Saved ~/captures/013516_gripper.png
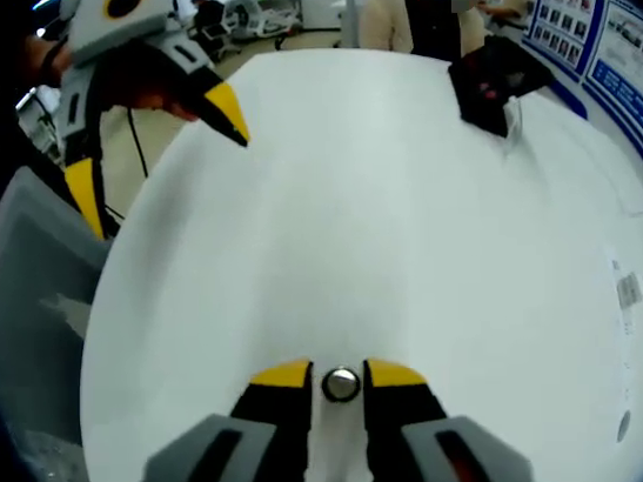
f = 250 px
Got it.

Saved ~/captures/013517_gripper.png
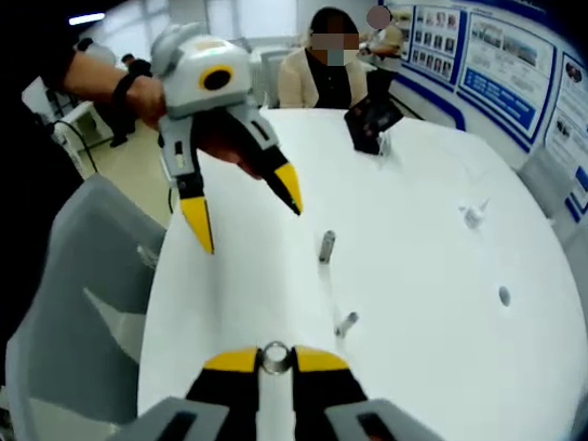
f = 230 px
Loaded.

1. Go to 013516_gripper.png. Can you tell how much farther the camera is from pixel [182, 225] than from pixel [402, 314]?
approx. 5.0 cm
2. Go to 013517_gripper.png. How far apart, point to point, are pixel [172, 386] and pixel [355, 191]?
approx. 42.2 cm
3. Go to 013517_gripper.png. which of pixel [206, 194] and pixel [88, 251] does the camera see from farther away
pixel [206, 194]
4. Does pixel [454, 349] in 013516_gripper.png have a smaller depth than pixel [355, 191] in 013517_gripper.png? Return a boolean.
true
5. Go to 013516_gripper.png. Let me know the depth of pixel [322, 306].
approx. 15.5 cm
